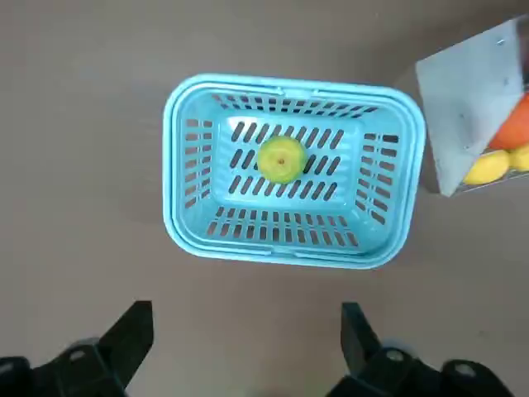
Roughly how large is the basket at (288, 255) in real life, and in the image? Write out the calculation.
Real size ≈ 32.2 cm
Edges: (162, 161), (418, 182)
Size in pixels = √((418 - 162)² + (182 - 161)²) = 257 px
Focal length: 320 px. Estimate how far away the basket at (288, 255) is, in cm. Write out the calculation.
Distance = focal length · real size / size in pixels = 320 · 32.2 / 257 = 40.1 cm
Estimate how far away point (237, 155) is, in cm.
57.6
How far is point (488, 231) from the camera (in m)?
0.60
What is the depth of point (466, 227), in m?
0.60
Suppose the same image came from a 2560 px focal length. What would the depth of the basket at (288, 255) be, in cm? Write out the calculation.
Distance = focal length · real size / size in pixels = 2560 · 32.2 / 257 = 320.7 cm
